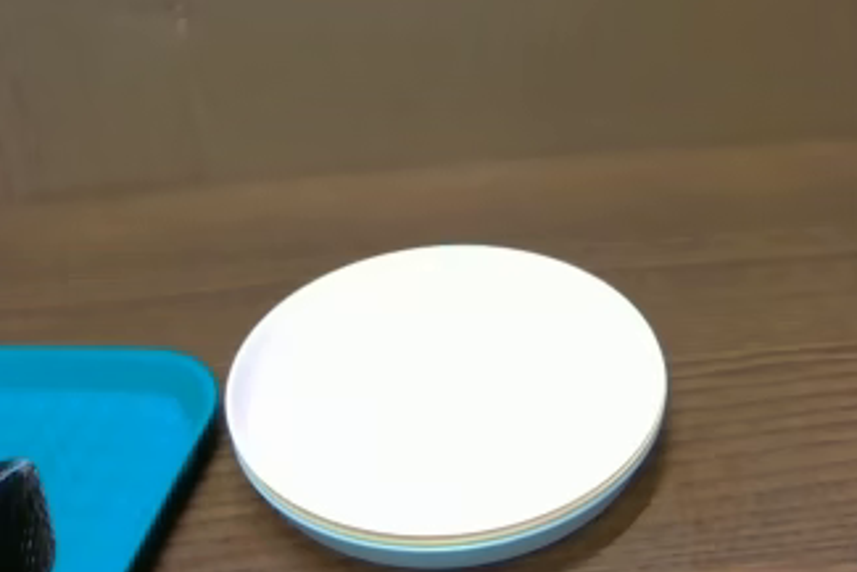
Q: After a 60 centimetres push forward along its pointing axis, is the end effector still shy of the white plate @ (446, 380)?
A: No
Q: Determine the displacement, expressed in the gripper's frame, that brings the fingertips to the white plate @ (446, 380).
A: Left: 0.5 centimetres, down: 16.7 centimetres, forward: 24.7 centimetres
